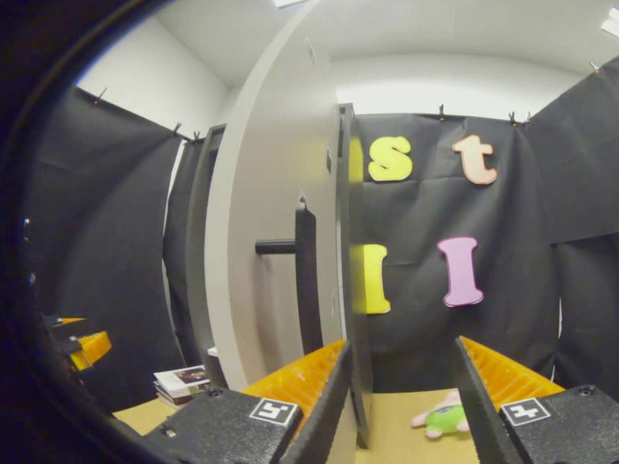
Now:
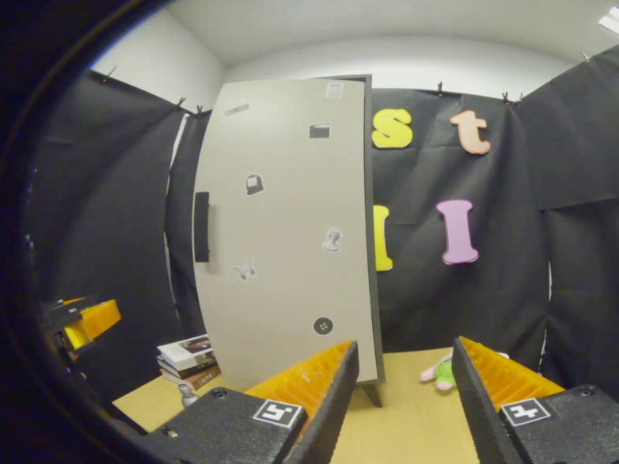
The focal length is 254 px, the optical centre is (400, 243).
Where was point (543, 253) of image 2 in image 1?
[553, 290]
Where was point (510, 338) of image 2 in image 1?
hidden
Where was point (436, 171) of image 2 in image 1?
[438, 205]
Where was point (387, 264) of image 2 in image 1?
[384, 306]
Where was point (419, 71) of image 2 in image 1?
[420, 93]
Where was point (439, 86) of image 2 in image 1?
[441, 109]
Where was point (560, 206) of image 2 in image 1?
[573, 239]
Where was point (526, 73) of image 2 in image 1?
[534, 90]
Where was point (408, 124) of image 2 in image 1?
[407, 153]
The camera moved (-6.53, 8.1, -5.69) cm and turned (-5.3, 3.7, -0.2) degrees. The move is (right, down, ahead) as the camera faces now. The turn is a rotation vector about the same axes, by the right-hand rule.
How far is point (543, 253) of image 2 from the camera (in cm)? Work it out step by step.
Same point in image 1: (553, 290)
Lens distortion: too large to triangulate
Depth by eye ≈ 97.5 cm
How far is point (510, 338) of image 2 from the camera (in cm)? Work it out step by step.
Same point in image 1: hidden, so can't triangulate
Depth by eye ≈ 98.8 cm
